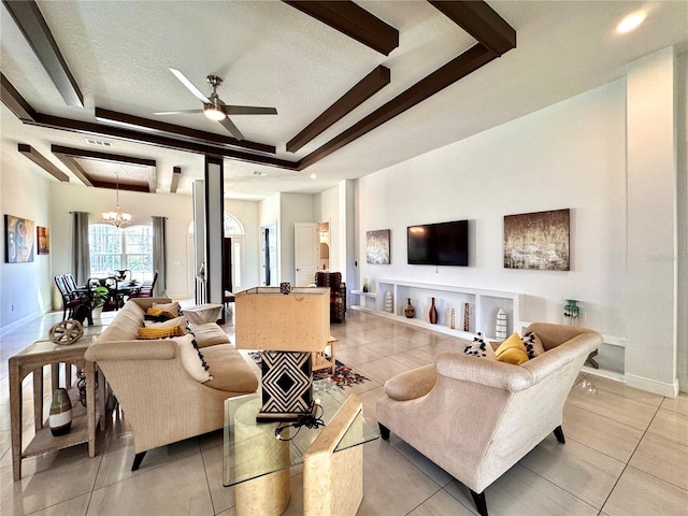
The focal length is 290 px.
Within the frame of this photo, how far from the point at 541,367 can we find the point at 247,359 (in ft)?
11.2

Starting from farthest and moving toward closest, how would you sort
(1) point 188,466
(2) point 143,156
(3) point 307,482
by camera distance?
(2) point 143,156
(1) point 188,466
(3) point 307,482

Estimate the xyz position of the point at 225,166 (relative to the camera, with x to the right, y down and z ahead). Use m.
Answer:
(-2.39, -1.85, 5.92)

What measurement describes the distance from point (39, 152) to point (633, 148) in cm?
854

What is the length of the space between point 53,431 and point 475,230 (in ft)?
16.8

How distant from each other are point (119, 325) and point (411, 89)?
3.63 m

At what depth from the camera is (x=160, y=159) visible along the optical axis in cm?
562

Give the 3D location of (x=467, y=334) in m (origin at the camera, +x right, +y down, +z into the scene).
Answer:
(1.95, 1.21, 4.65)

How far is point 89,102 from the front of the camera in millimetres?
3541

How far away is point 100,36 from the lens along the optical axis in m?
2.46

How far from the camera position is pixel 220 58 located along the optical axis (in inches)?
110

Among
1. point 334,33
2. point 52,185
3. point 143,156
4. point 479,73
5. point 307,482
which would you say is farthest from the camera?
point 52,185

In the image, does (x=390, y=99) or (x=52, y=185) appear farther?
(x=52, y=185)

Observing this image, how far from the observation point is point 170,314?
3285 millimetres

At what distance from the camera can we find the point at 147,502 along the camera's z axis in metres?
1.67

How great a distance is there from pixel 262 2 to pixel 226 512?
3.32 meters

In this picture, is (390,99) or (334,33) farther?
(390,99)

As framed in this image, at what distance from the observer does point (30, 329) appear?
5.38m

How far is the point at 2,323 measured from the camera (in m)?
5.04

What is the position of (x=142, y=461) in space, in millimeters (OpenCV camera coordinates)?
(-1361, 1375, 1987)

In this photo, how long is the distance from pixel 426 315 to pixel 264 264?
6.31 metres

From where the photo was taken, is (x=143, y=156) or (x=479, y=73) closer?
(x=479, y=73)

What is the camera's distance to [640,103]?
9.54 feet
